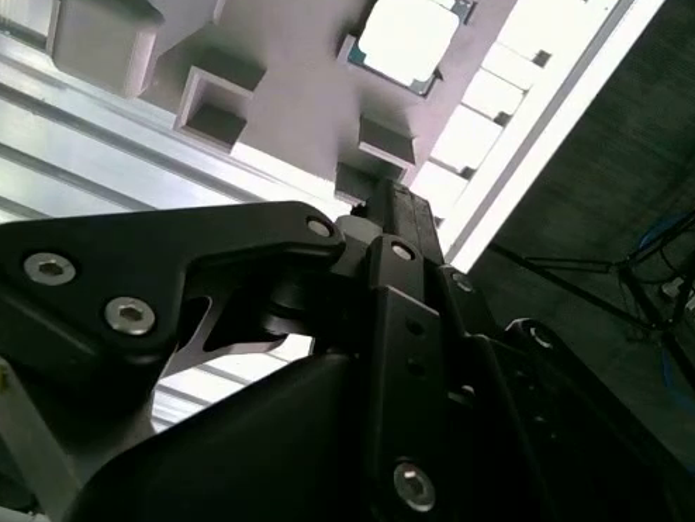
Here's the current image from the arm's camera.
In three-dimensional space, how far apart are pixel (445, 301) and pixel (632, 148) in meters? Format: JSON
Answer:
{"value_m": 1.248}
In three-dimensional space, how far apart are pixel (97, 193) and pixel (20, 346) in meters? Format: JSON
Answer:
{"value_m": 0.325}
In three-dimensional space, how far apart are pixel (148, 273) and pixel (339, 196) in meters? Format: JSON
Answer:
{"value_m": 0.237}
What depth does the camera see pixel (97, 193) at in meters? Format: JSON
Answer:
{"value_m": 0.369}
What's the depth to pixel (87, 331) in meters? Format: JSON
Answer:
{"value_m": 0.071}
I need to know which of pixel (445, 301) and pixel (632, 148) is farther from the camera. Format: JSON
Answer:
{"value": "pixel (632, 148)"}
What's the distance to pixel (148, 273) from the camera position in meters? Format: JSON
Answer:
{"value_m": 0.085}
